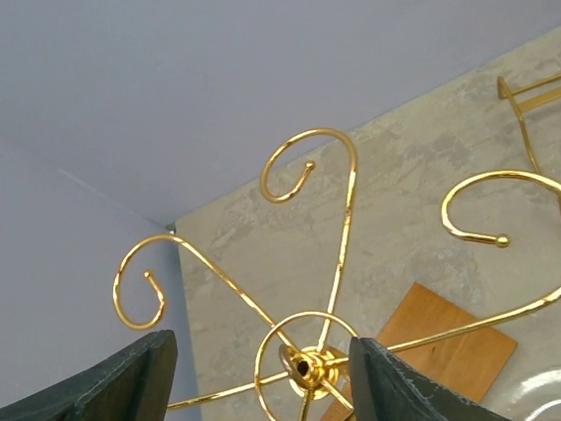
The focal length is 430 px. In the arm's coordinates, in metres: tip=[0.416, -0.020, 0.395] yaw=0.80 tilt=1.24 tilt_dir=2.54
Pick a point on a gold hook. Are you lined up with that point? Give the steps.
Gold hook: at (425, 342)
Where the gripper would land if it went straight down: (421, 372)
Gap right in the image ≈ 0.011 m
Gap up in the image ≈ 0.030 m
Image right, in the arm's axes = (cos(yaw), sin(yaw)) = (cos(0.80), sin(0.80)) = (0.697, 0.717)
Image up, in the arm's axes = (-sin(yaw), cos(yaw)) = (-0.717, 0.697)
Move = gap right × image right + gap up × image up = 0.011 × (0.697, 0.717) + 0.030 × (-0.717, 0.697) = (-0.014, 0.029) m
Target = tip + move = (0.416, -0.020) + (-0.014, 0.029) = (0.402, 0.009) m
Length of the move = √((-0.014)² + 0.029²) = 0.032 m
Lined up (within 0.02 m)? 0.032 ≥ 0.02, so no
